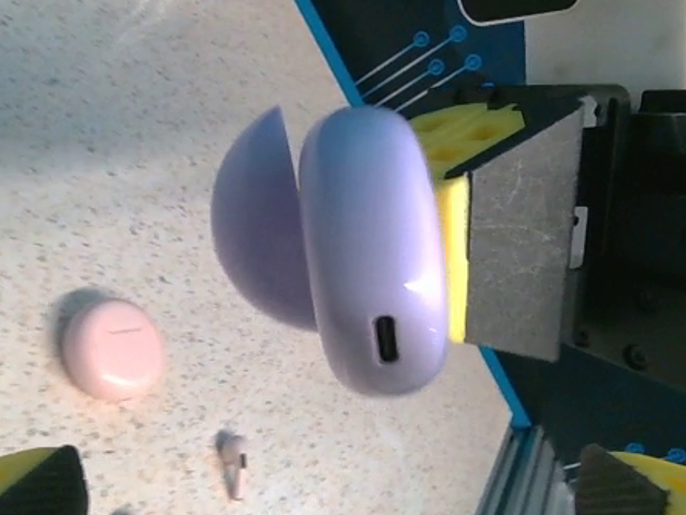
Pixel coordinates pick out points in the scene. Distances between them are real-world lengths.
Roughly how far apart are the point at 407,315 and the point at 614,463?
35mm

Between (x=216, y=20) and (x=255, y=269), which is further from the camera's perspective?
(x=216, y=20)

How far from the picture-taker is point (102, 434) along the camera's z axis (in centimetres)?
27.0

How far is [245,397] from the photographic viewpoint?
35.4 cm

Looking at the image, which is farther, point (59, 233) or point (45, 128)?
point (45, 128)

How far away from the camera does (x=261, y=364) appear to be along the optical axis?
1.237 ft

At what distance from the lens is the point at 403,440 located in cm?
47.4

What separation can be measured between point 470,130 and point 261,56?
45.6 cm

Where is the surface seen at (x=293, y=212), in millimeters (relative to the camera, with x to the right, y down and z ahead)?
(-8, -8, 100)

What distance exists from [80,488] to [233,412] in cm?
26.1

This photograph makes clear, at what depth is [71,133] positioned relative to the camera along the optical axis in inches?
13.00

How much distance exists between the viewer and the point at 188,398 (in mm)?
319

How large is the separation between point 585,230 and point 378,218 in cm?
8.7

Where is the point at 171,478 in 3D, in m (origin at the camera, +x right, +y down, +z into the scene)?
(-0.084, 0.108, 0.289)

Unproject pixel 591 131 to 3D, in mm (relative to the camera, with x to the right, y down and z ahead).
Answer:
(59, -30, 145)

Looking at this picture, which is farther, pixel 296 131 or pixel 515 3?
pixel 296 131

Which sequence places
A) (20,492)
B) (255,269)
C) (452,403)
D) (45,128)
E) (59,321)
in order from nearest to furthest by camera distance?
(20,492) < (255,269) < (59,321) < (45,128) < (452,403)

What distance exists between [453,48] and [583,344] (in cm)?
59.2

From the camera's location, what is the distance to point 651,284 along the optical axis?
142mm

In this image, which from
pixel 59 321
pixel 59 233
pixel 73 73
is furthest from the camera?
pixel 73 73

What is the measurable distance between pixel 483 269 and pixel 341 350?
47mm

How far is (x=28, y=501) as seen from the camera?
0.07m

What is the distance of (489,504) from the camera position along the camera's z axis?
0.55 meters
